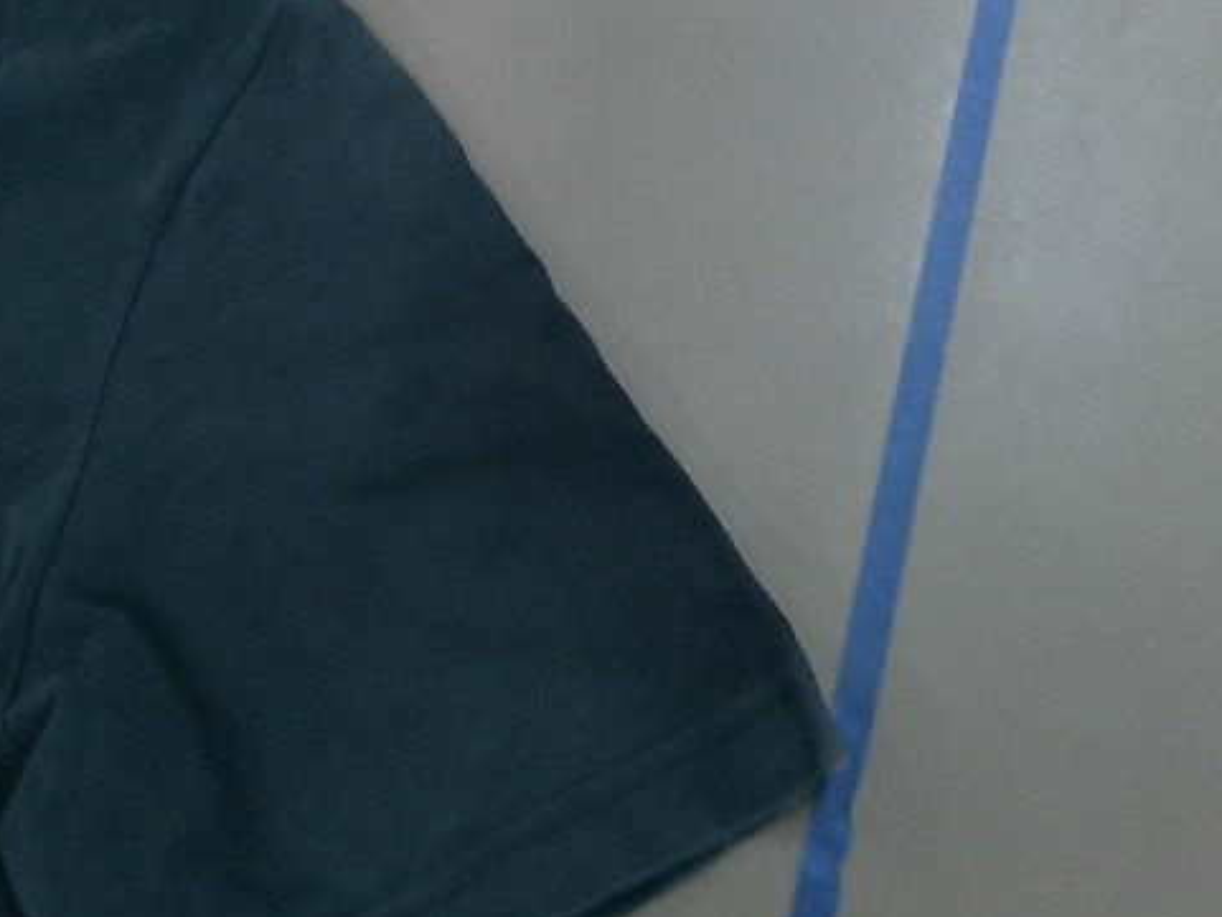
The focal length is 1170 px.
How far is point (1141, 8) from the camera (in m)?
0.320
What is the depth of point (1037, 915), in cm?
25.3
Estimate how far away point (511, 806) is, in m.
0.267
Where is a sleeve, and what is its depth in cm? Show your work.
Pixel: (410, 669)
Endpoints: (28, 750), (598, 359)
Span in pixels = √((598 − 28)² + (750 − 359)²) = 691 px
Physical span ≈ 16.3 cm
Distance = focal length × physical span / span in pixels = 1170 × 16.3 / 691 = 27.6 cm
